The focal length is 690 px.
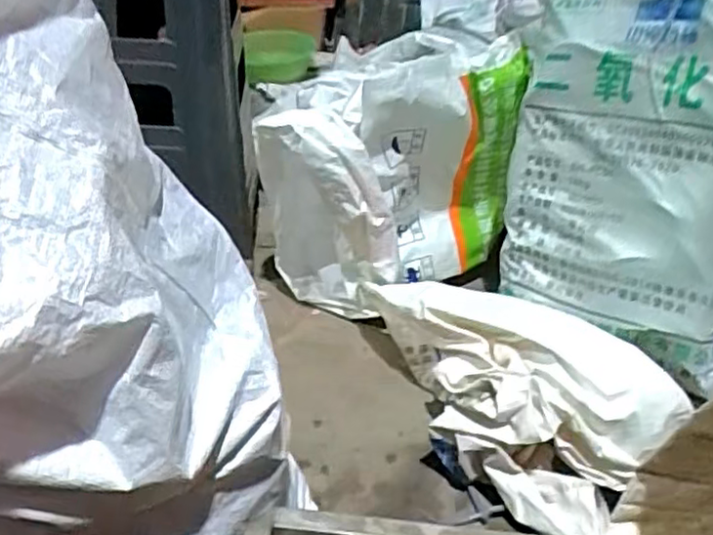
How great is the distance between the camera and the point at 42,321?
0.380 meters

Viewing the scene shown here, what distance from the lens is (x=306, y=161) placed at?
1.050 m

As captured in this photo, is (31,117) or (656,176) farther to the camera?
(656,176)

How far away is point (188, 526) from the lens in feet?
1.810

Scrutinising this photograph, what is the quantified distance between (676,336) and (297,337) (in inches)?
24.14

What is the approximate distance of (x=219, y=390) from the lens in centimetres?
54.6

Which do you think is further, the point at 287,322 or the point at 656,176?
the point at 287,322

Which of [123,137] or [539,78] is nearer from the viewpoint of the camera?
[123,137]

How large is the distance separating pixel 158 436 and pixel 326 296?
2.767 ft

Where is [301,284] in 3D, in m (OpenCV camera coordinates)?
(-0.109, 0.034, 1.358)

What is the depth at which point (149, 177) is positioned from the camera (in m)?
0.517

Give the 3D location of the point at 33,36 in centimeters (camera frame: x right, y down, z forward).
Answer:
(-20.2, -14.5, 43.2)

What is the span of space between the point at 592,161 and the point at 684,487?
0.658m

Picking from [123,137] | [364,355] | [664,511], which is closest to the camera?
[123,137]

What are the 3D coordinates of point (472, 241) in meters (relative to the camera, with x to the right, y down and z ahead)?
(0.227, -0.051, 1.353)

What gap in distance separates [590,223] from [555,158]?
0.396 feet

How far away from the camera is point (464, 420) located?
892 mm

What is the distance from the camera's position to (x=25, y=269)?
1.246 feet

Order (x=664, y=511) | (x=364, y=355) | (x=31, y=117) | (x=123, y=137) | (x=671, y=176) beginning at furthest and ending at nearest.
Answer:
(x=364, y=355) > (x=671, y=176) > (x=664, y=511) > (x=123, y=137) > (x=31, y=117)

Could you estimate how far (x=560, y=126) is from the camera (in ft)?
3.627

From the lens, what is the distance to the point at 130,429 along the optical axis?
0.453 metres

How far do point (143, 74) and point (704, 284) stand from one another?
3.181ft

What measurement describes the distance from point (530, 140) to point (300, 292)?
509mm
